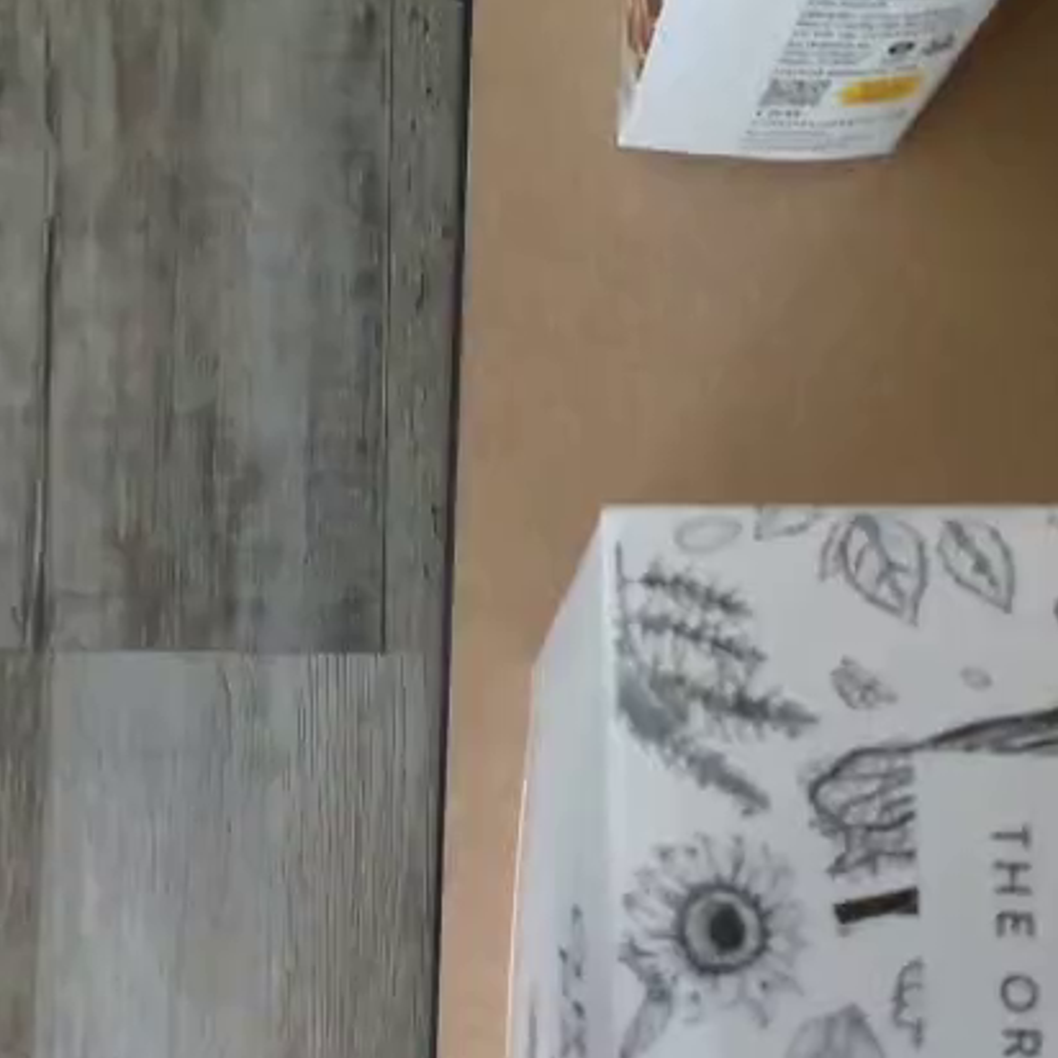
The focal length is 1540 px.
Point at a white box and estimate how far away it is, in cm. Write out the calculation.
Position in the image: (792, 34)
Endpoints: (625, 33), (974, 33)
Size in pixels = 974 - 625 = 349 px
Real size ≈ 6.2 cm
Distance = focal length · real size / size in pixels = 1540 · 6.2 / 349 = 27.4 cm
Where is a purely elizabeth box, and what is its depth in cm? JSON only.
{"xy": [894, 794], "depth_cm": 12.6}
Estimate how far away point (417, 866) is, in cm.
37.7
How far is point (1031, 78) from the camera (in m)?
0.330
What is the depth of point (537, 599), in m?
0.314
